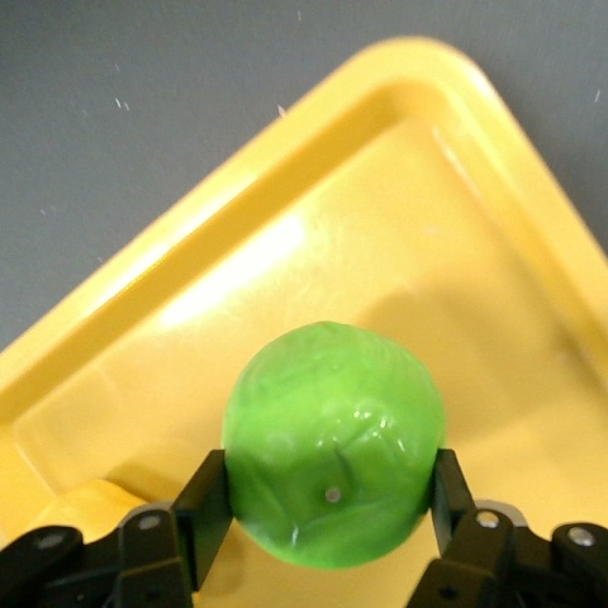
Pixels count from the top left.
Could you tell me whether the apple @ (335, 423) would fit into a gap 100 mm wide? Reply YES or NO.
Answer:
YES
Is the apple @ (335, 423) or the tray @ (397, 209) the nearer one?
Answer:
apple
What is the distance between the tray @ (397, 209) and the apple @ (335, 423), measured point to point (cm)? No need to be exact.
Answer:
11
